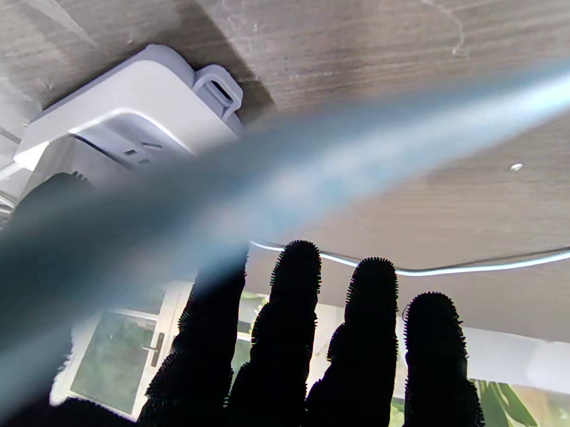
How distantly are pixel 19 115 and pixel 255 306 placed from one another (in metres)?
0.504

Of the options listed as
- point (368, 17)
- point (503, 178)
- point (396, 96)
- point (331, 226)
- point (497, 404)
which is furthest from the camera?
point (497, 404)

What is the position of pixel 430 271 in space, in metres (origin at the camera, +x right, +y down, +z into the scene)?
(0.120, 0.049, 0.280)

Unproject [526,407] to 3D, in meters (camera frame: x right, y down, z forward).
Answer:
(0.319, 0.258, 0.443)

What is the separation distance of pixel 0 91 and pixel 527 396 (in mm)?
628

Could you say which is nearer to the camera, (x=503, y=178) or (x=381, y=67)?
(x=381, y=67)

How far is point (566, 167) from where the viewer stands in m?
0.127

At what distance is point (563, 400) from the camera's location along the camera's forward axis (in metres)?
0.431

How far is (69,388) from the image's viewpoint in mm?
679

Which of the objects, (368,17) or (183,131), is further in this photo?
(183,131)

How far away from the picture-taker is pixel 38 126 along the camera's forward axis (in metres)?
0.147

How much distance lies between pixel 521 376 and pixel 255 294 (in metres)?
0.415

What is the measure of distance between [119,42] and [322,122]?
0.078 meters

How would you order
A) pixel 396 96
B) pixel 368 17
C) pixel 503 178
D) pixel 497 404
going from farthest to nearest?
1. pixel 497 404
2. pixel 503 178
3. pixel 396 96
4. pixel 368 17

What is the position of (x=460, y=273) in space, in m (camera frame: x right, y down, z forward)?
(0.137, 0.047, 0.266)

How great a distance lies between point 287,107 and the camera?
125mm

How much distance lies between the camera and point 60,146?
0.120 m

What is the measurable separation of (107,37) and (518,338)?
22.40 inches

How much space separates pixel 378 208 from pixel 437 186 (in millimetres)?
39

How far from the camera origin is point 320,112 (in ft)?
0.407

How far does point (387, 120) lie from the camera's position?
0.120 m

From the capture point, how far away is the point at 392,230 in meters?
0.217

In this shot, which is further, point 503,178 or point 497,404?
point 497,404
